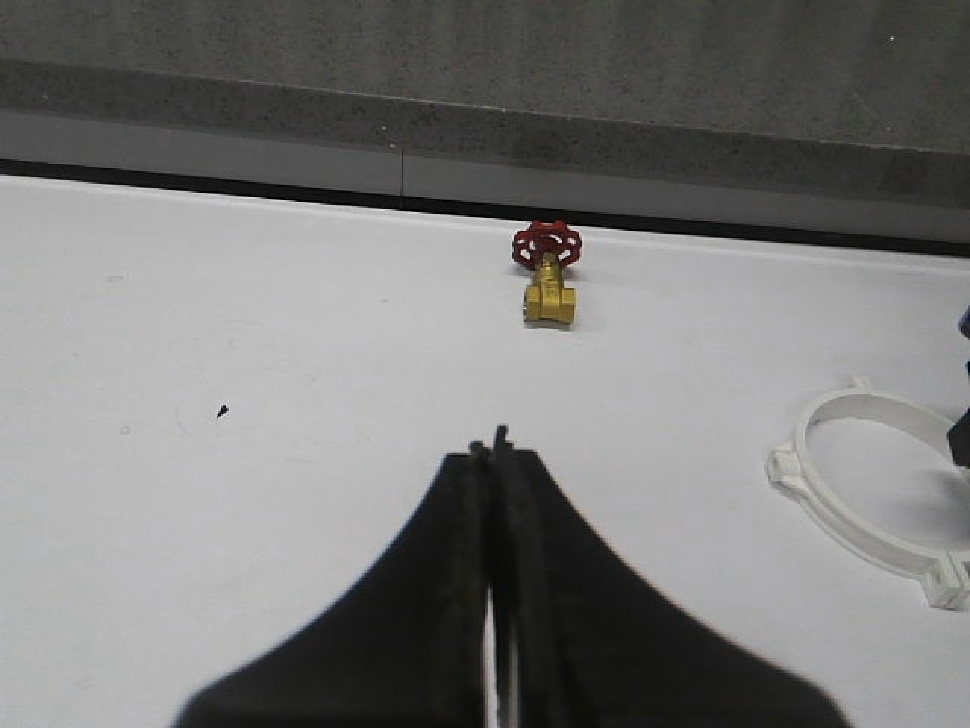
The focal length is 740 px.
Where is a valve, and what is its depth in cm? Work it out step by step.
Position in the image: (547, 246)
Endpoints: (547, 223), (547, 319)
Size in the image = 319 − 223 = 96 px
Real size ≈ 7.1 cm
Depth = focal length × real size / size in the image = 740 × 7.1 / 96 = 54.7 cm
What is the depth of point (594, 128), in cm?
55.6
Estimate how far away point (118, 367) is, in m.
0.453
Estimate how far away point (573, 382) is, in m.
0.483
